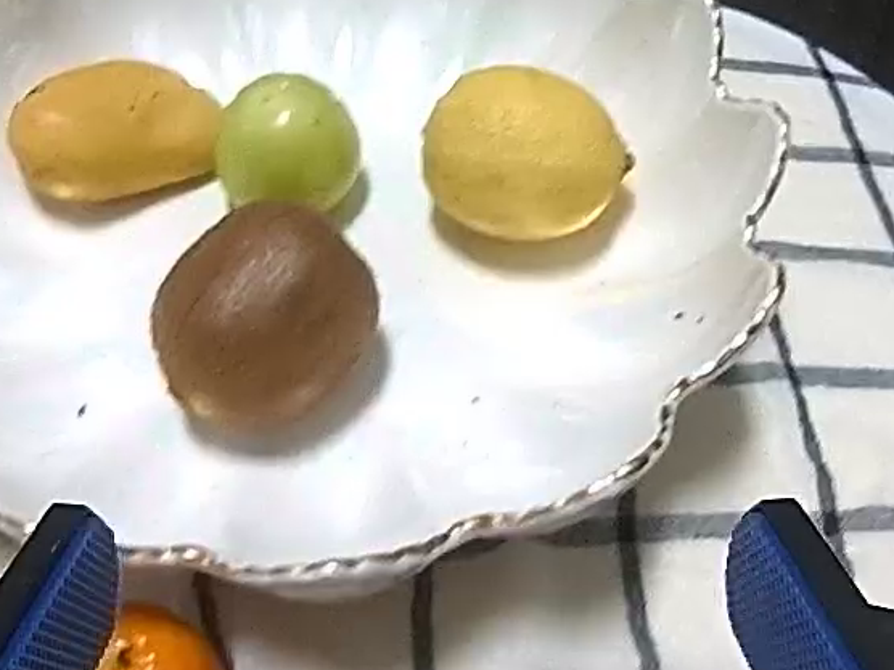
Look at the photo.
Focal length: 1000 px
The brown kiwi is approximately 6 centimeters in width.
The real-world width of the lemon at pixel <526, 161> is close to 6 centimeters.
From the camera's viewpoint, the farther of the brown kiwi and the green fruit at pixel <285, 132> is the green fruit.
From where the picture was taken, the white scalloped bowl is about 29 centimeters away.
